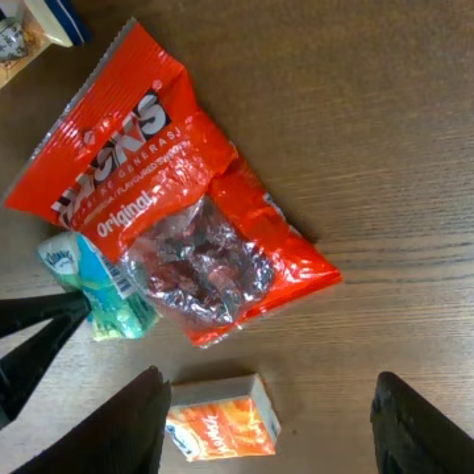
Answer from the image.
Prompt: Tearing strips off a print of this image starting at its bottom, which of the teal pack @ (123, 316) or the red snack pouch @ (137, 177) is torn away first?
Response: the teal pack

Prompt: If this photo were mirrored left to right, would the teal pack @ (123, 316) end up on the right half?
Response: yes

